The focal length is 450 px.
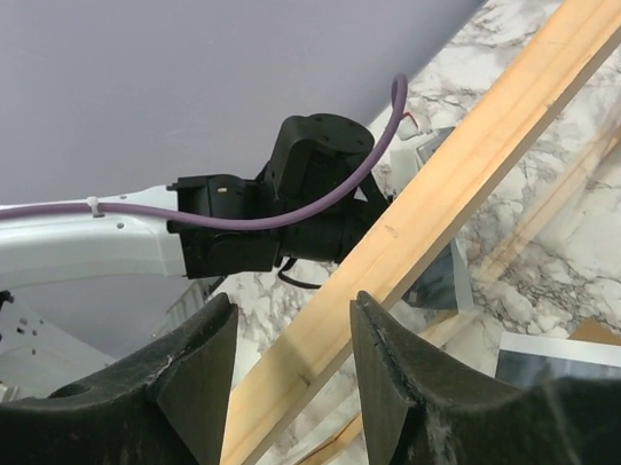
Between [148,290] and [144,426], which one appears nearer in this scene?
[144,426]

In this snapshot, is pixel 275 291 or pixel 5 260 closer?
pixel 5 260

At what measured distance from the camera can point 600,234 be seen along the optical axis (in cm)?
40.7

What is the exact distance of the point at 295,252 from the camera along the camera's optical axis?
384 mm

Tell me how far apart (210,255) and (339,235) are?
0.353 feet

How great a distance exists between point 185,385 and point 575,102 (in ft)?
1.759

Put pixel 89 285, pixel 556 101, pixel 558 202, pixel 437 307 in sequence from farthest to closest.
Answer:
pixel 89 285 > pixel 558 202 > pixel 437 307 > pixel 556 101

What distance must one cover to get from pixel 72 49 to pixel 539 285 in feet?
1.981

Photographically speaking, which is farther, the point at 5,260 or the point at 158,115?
the point at 158,115

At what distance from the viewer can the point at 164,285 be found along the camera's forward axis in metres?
0.824

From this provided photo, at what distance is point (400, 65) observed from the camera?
740 millimetres

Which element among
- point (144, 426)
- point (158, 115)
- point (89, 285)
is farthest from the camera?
point (89, 285)

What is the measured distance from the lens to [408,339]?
3.89 inches

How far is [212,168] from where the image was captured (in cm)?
71.7

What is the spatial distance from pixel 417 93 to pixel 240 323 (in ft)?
1.444

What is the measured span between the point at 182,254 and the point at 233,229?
5.3 cm

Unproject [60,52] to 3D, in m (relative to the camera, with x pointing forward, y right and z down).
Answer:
(0.559, -0.312, -0.225)

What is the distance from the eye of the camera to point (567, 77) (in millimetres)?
158

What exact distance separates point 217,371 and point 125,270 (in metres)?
0.268

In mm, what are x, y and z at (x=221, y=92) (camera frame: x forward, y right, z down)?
(660, -130, -205)

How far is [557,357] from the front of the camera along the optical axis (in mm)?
379

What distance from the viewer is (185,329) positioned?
0.107 metres

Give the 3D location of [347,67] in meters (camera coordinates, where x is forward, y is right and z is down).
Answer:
(0.709, 0.058, -0.259)
